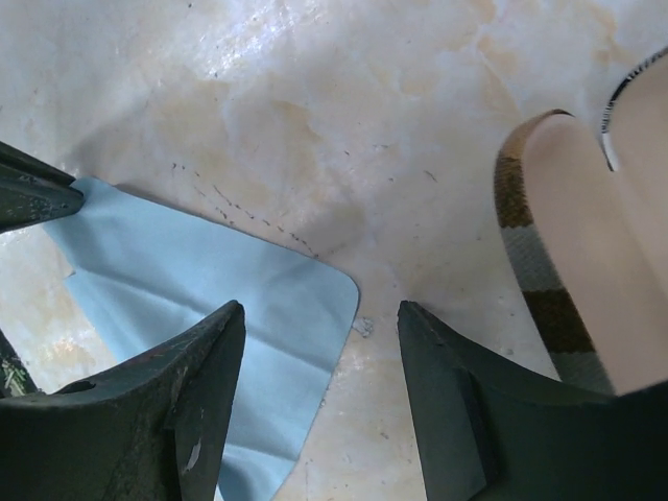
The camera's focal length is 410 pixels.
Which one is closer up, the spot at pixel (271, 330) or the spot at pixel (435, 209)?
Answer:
the spot at pixel (435, 209)
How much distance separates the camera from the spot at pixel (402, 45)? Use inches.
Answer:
5.3 inches
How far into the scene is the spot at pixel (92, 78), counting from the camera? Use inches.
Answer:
6.3 inches
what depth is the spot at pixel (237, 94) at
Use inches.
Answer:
5.9 inches
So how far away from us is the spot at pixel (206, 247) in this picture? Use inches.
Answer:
6.5 inches
